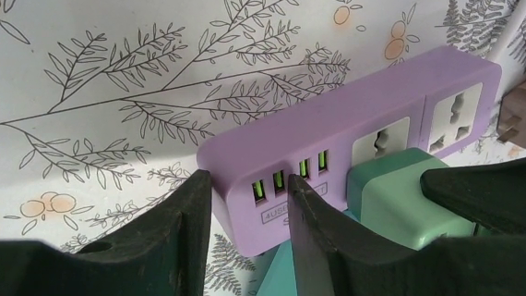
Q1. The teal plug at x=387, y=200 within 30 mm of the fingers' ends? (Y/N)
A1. N

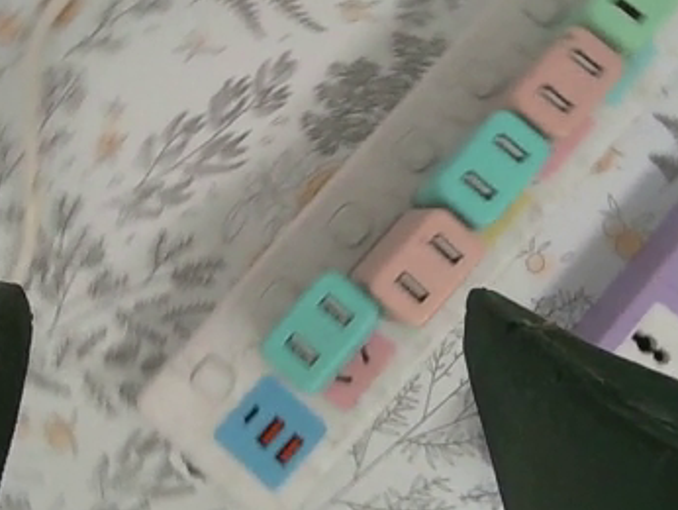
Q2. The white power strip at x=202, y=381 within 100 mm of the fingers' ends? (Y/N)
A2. N

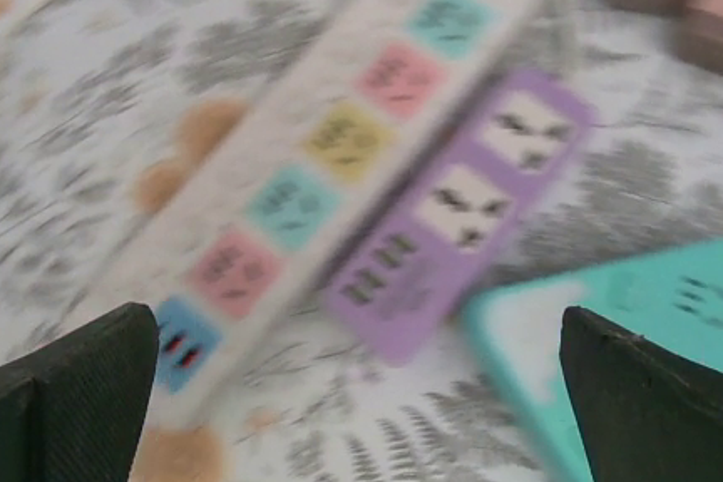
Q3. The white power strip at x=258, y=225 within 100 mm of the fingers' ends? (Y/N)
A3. N

